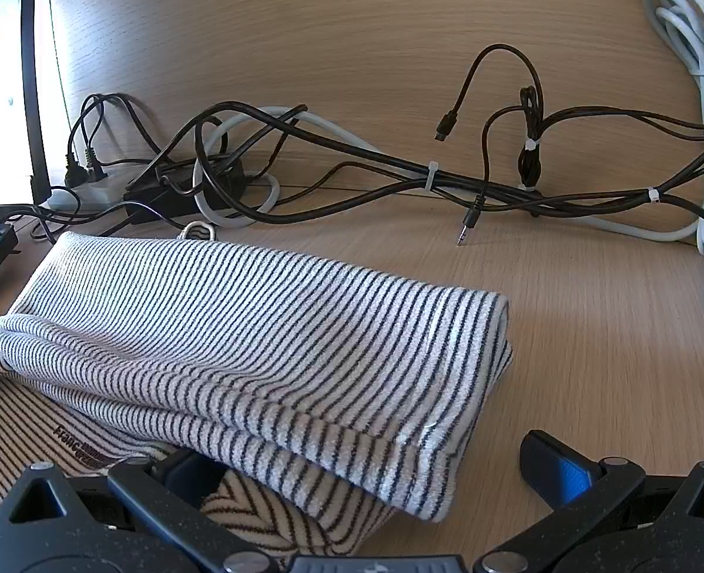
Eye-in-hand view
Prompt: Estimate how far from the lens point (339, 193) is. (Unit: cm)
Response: 34.9cm

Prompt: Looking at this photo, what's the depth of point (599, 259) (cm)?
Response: 25.8cm

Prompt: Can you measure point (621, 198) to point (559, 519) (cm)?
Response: 28.1cm

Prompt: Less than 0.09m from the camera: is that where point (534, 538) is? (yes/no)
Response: yes

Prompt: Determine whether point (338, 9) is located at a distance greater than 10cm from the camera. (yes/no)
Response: yes

